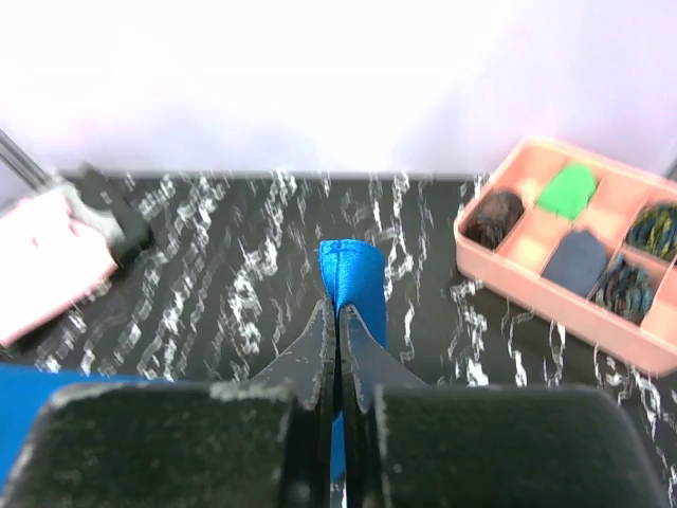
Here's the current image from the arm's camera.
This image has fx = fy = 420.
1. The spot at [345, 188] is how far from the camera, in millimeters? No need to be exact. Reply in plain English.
The spot at [345, 188] is at a depth of 737 millimeters.
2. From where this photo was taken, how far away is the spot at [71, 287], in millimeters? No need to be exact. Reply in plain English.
From where the picture was taken, the spot at [71, 287] is about 661 millimeters away.
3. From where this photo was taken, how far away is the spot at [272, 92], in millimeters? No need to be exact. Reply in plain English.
The spot at [272, 92] is at a depth of 633 millimeters.
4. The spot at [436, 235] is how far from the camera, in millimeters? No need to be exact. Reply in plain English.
The range from the camera to the spot at [436, 235] is 652 millimeters.
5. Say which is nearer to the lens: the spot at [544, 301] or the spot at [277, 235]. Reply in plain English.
In this photo, of the spot at [544, 301] and the spot at [277, 235], the one closer to the camera is the spot at [544, 301].
